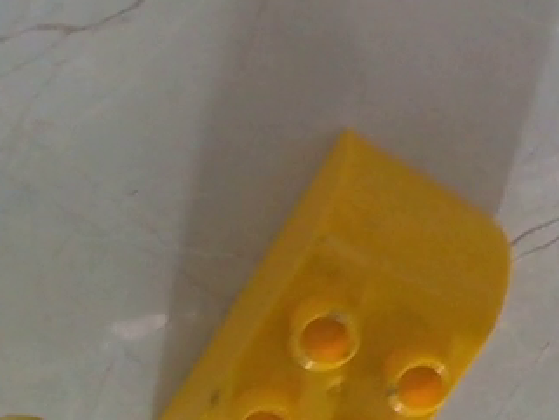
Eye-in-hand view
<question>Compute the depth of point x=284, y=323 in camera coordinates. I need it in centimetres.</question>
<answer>9.5 centimetres</answer>
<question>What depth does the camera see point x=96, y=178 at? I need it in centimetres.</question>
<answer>10.7 centimetres</answer>
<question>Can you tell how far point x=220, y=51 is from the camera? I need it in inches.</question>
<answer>4.0 inches</answer>
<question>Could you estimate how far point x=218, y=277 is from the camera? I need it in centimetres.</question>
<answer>11.3 centimetres</answer>
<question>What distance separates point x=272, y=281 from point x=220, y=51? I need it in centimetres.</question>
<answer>3.5 centimetres</answer>
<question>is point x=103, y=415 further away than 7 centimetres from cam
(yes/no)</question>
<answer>Yes</answer>
